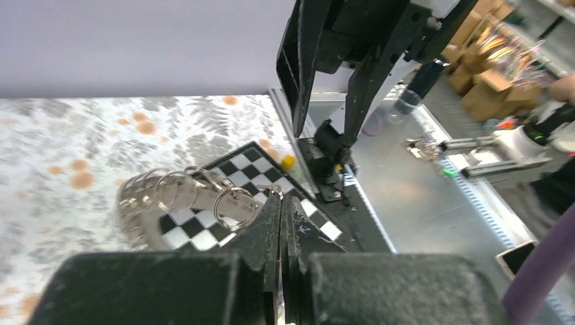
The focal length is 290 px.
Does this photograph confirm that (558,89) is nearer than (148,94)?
No

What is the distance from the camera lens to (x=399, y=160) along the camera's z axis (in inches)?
33.61

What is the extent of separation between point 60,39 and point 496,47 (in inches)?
138.01

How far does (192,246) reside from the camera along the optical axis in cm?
52.3

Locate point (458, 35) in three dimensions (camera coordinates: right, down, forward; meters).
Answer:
(1.906, -1.462, 3.239)

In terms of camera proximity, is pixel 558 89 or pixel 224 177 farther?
pixel 558 89

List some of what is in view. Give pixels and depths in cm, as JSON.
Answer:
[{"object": "small yellow block", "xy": [288, 161], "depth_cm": 70.5}]

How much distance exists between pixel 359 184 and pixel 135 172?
0.53m

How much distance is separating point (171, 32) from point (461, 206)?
2.860 feet

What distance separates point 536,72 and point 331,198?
3.25 m

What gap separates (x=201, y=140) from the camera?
2.318 feet

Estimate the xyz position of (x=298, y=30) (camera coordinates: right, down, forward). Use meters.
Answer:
(0.007, -0.103, 0.220)

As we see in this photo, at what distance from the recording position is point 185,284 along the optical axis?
3.1 centimetres

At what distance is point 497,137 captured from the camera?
1019 mm

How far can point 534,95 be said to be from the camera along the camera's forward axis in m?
2.69

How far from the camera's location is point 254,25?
725 mm

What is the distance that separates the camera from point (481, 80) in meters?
2.72

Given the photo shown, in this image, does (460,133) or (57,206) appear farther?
(460,133)
